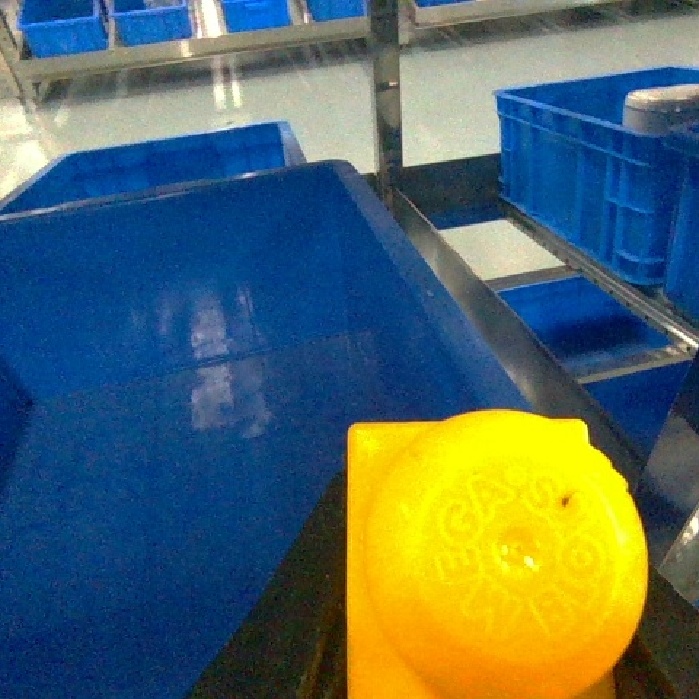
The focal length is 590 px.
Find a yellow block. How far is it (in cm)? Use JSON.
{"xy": [495, 546], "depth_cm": 5.9}
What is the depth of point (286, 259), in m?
0.526
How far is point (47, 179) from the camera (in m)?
0.737
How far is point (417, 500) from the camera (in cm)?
6.2
